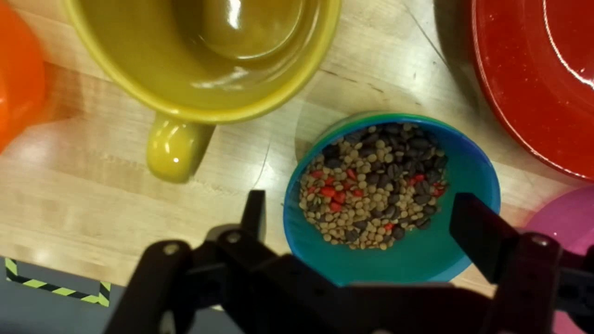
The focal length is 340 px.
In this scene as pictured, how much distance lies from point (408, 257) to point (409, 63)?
12.5cm

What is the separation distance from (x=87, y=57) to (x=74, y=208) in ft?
0.385

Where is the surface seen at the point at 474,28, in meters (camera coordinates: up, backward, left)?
(0.072, -0.177, -0.092)

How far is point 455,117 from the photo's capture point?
0.735 feet

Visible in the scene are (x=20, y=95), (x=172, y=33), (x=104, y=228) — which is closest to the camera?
(x=172, y=33)

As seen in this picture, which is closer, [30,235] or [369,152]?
[369,152]

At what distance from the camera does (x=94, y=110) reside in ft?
0.742

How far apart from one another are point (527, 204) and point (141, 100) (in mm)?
264

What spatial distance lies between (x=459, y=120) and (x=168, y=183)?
0.679ft

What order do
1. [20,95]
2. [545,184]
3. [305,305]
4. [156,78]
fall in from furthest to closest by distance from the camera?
[545,184]
[20,95]
[156,78]
[305,305]

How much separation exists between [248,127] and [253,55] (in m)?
0.049

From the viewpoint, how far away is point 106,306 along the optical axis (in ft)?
5.460

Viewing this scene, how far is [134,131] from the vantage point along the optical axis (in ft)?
0.761

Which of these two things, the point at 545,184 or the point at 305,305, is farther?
the point at 545,184

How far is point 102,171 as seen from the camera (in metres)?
0.245

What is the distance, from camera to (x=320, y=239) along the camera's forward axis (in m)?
0.233

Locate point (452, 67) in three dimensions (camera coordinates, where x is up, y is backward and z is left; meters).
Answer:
(0.062, -0.211, -0.096)

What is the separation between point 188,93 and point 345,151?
0.104m

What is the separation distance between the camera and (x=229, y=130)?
0.755 feet

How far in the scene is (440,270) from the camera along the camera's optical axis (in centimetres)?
20.6

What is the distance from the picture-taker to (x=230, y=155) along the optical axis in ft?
0.781

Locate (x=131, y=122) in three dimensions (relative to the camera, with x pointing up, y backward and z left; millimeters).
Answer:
(30, -229, 112)

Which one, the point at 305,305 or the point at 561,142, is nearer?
the point at 305,305
